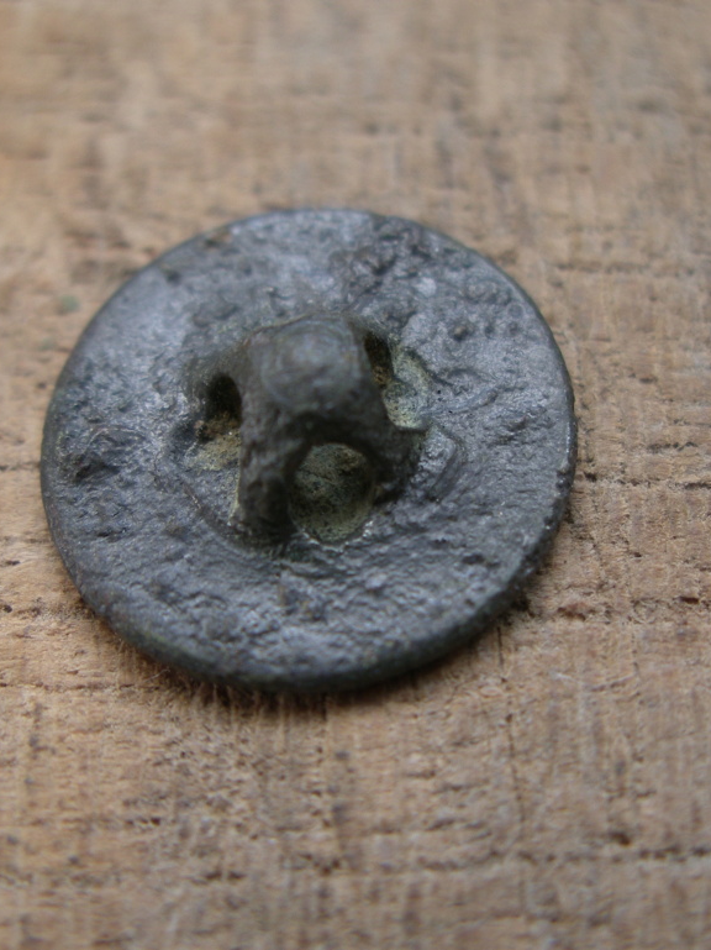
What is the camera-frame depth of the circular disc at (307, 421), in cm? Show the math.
Edges: (40, 448), (575, 448)
Physical size across the line of sight ≈ 2.1 cm
Apparent size = 575 − 40 = 535 px
Focal length ≈ 1350 px
Distance = focal length × physical size / apparent size = 1350 × 2.1 / 535 = 5.3 cm
